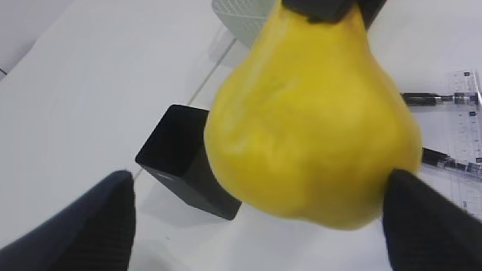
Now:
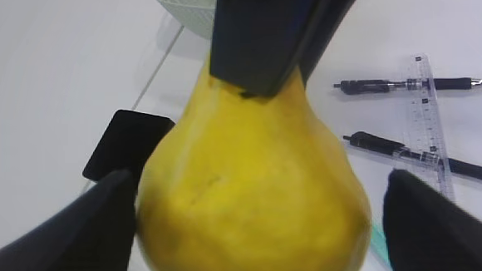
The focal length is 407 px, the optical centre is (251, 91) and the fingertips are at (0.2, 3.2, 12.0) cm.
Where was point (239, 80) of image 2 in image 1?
[309, 4]
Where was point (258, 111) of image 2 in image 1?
[323, 34]
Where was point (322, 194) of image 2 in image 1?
[377, 102]
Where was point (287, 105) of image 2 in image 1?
[349, 32]
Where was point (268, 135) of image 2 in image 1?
[331, 53]
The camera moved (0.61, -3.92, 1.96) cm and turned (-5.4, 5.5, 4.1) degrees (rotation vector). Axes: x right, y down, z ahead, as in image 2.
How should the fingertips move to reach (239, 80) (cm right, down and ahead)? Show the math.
Same point in image 1: (309, 4)
Lens distortion: small
With the camera's turn undone = (309, 4) rotated by (5.4, -5.5, -4.1) degrees = (263, -39)
Parallax in y = -39 - 80 = -119 px
Pixels from centre = -39 - 91 = -130 px
Depth = (focal length * move down - pixels from centre * move ahead) / parallax = (407 * (-3.92) - (-130) * 1.96) / (-119) = (-1595.44 - (-254.8)) / (-119) = -1340.64 / (-119) = 11.3 cm
Right of the camera = (x - centre x) * depth / focal length = (239 - 251) * 11.3 / 407 = -0.3 cm
Down from the camera = (y - centre y) * depth / focal length = (80 - 91) * 11.3 / 407 = -0.3 cm
Offset = (right, down, depth) - fingertips = (-0.3, -0.3, 11.3) - (0.2, 3.2, 12.0) = (-0.5, -3.5, -0.7) cm
Between the fingers? no
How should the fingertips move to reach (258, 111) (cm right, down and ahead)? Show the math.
Same point in image 1: (323, 34)
Lens distortion: small
With the camera's turn undone = (323, 34) rotated by (5.4, -5.5, -4.1) degrees = (279, -9)
Parallax in y = -9 - 111 = -120 px
Pixels from centre = -9 - 91 = -100 px
Depth = (focal length * move down - pixels from centre * move ahead) / parallax = (407 * (-3.92) - (-100) * 1.96) / (-120) = (-1595.44 - (-196)) / (-120) = -1399.44 / (-120) = 11.7 cm
Right of the camera = (x - centre x) * depth / focal length = (258 - 251) * 11.7 / 407 = 0.2 cm
Down from the camera = (y - centre y) * depth / focal length = (111 - 91) * 11.7 / 407 = 0.6 cm
Offset = (right, down, depth) - fingertips = (0.2, 0.6, 11.7) - (0.2, 3.2, 12.0) = (0.0, -2.6, -0.3) cm
Between the fingers? no
